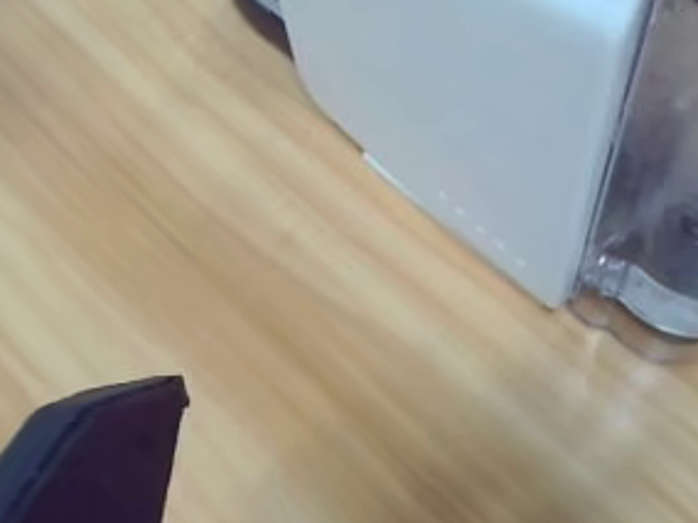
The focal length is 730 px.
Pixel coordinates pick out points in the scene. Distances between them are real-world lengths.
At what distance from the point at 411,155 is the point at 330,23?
0.196 ft

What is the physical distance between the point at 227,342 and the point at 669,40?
0.21m

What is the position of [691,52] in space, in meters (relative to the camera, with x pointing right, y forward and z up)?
(0.086, 0.188, 0.052)

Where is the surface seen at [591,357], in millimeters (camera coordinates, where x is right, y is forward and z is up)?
(103, 302, -39)

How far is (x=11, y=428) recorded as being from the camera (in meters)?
0.32

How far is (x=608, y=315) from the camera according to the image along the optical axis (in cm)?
29.9

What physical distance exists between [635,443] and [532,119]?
134mm

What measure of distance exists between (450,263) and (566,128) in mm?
113

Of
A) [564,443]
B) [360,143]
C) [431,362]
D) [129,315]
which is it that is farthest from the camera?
[360,143]

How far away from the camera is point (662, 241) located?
0.24 meters

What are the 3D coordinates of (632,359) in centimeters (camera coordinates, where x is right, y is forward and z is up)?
(12.1, 29.9, -4.0)

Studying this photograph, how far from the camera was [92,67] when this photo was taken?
1.411 feet

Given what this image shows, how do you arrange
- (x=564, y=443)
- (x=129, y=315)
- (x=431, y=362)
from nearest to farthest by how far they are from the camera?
(x=564, y=443), (x=431, y=362), (x=129, y=315)

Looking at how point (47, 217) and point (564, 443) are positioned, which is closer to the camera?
point (564, 443)

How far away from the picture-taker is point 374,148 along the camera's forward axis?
0.36 metres

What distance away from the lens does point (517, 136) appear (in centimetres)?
25.7

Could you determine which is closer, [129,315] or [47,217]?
[129,315]

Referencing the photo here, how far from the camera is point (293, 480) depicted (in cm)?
28.9

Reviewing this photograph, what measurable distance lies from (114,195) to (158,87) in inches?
2.71

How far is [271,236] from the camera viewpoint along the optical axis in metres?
0.36

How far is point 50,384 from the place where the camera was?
328 mm

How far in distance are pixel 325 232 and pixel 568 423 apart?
0.472 feet

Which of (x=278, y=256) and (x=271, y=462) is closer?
(x=271, y=462)
